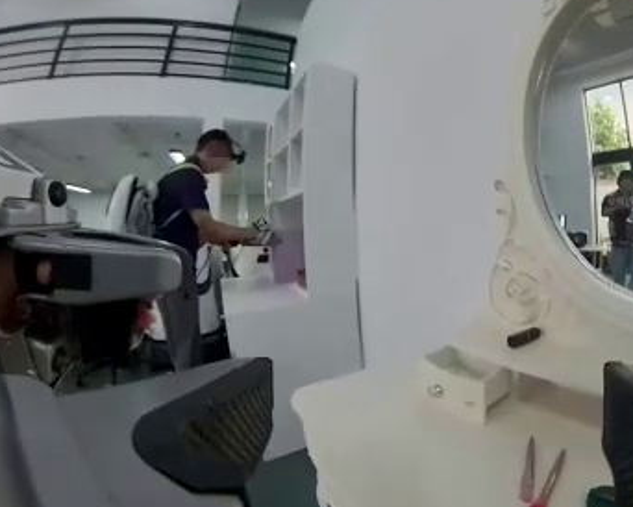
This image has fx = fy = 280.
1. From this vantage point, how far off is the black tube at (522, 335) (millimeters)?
About 412 millimeters.
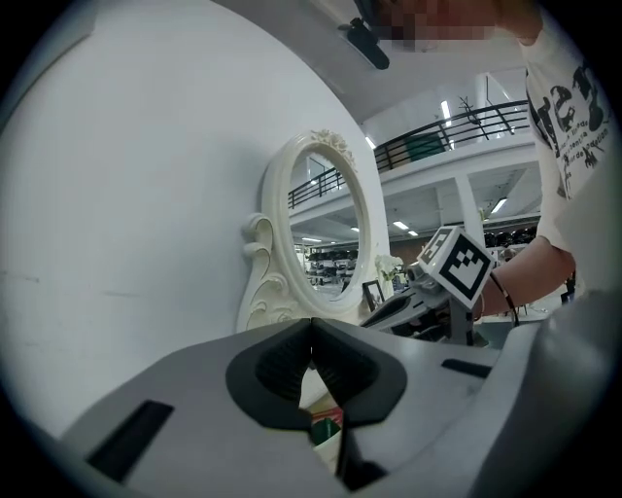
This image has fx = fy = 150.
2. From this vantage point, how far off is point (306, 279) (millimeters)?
About 370 millimeters.
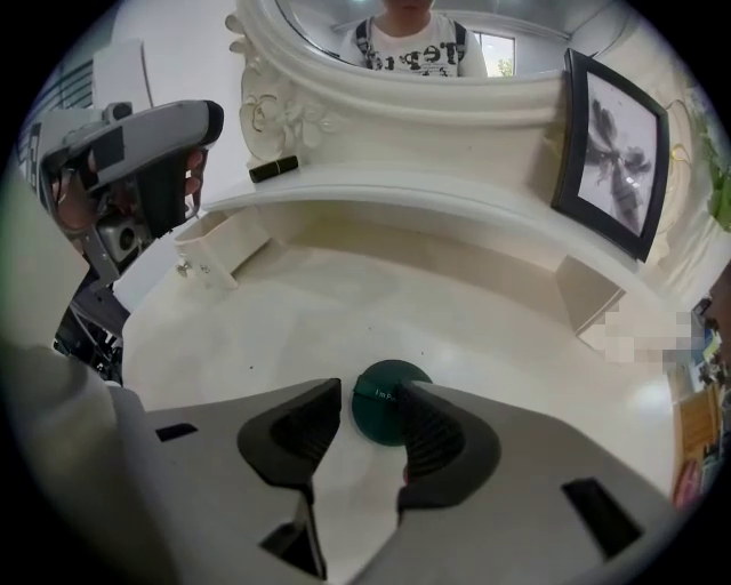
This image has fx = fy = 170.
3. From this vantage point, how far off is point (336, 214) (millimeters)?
About 273 millimeters.
